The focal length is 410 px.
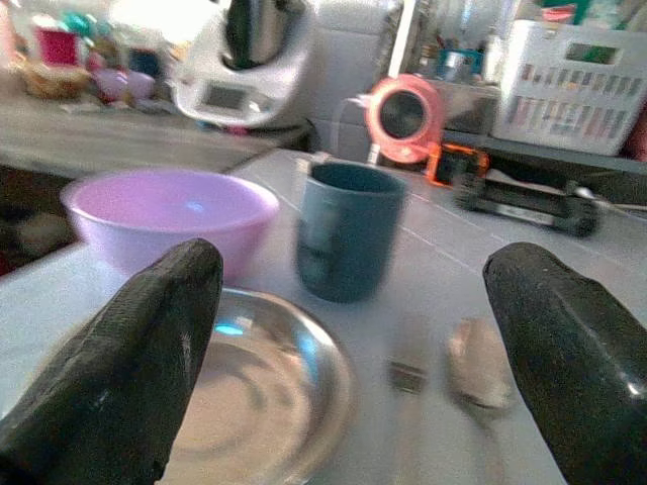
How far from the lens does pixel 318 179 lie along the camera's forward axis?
0.306 meters

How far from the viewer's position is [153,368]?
0.064 meters

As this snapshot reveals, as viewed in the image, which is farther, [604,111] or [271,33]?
[271,33]

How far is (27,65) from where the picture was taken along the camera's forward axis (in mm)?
929

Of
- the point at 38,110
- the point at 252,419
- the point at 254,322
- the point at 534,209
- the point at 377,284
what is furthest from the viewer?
the point at 38,110

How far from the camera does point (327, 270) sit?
269 millimetres

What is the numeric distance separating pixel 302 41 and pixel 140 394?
3.101ft

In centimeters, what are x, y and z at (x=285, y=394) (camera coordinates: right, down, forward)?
(-1.8, 8.2, 20.9)

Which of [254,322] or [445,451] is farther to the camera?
[254,322]

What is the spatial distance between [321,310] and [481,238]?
270mm

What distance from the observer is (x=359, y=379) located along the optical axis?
0.769ft

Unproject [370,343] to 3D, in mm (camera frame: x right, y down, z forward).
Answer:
(33, 71, 267)

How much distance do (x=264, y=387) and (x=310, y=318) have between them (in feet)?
0.151

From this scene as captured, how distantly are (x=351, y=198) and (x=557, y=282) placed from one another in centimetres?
18.3

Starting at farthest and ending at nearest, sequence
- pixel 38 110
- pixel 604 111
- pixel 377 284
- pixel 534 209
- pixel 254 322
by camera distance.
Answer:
1. pixel 38 110
2. pixel 604 111
3. pixel 534 209
4. pixel 377 284
5. pixel 254 322

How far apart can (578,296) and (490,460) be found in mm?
166

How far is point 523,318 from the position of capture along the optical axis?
0.081m

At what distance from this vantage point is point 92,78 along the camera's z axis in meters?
1.008

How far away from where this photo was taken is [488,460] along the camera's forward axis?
7.74 inches

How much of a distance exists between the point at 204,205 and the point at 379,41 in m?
0.843

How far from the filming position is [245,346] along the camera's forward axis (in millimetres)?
232

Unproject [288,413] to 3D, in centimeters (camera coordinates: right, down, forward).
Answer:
(-1.6, 8.8, 19.9)

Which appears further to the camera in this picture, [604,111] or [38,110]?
[38,110]
